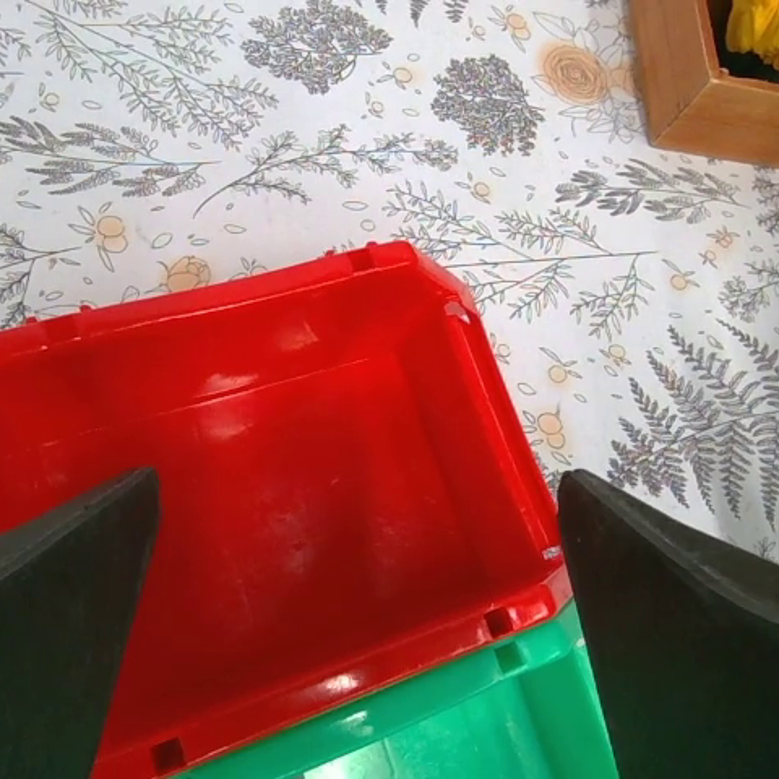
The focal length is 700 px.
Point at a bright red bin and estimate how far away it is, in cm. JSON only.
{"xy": [297, 385], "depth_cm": 28.0}
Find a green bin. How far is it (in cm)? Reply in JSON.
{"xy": [494, 718], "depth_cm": 25.8}
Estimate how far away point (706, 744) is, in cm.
8.7
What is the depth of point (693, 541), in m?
0.105
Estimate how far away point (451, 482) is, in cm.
27.8
